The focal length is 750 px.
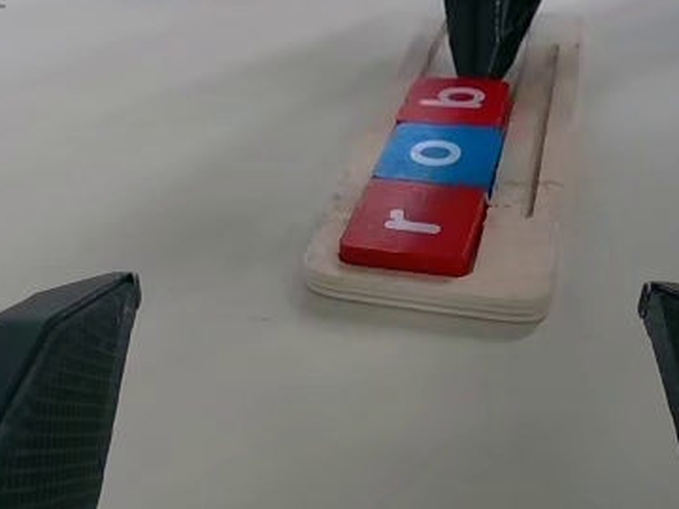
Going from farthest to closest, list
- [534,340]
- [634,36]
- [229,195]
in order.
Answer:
[634,36] → [229,195] → [534,340]

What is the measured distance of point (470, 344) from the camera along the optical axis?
0.554 feet

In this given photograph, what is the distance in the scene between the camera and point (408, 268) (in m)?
0.18

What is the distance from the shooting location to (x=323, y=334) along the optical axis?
0.18 m

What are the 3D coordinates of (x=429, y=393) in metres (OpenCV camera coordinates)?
(0.019, 0.030, 0.159)

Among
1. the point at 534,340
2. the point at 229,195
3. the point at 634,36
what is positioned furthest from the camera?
the point at 634,36

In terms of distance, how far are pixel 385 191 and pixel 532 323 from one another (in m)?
0.05

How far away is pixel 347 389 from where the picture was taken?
0.535ft

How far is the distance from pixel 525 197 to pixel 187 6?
0.743 feet

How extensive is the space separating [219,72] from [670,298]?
0.757ft

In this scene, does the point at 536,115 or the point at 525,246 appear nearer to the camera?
the point at 525,246

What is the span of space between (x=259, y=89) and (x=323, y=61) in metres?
0.03

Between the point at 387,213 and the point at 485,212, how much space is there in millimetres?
26

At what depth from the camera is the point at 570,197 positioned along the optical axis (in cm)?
20.7

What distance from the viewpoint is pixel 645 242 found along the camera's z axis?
18.9 cm

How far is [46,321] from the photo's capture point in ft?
0.25

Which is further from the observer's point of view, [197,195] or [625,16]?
[625,16]

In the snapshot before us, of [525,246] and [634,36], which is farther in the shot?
[634,36]

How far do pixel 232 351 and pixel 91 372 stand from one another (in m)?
0.09

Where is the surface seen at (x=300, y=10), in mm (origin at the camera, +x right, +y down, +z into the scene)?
(-18, -111, 335)

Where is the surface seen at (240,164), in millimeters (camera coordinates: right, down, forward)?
(-32, -29, 240)

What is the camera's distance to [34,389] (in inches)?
2.68

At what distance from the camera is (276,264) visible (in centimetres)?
19.9
